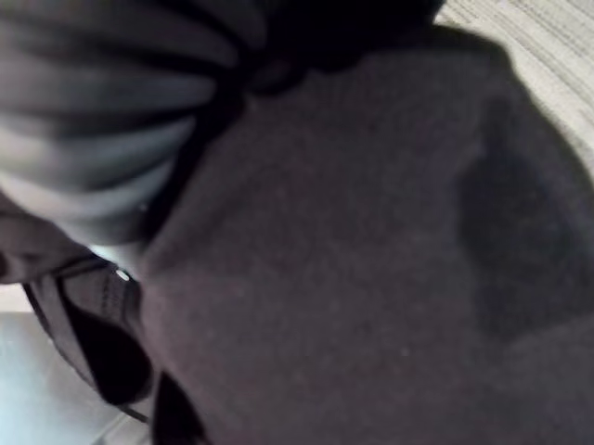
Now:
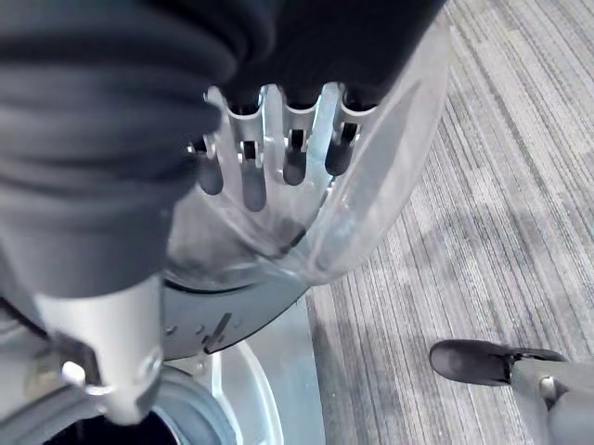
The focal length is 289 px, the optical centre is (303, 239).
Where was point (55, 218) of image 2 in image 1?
out of view
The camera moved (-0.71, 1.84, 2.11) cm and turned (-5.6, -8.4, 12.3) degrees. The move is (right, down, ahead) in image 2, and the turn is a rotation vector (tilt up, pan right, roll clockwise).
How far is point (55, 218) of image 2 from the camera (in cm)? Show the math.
Same point in image 1: out of view, so can't triangulate
Estimated depth ≈ 55.7 cm
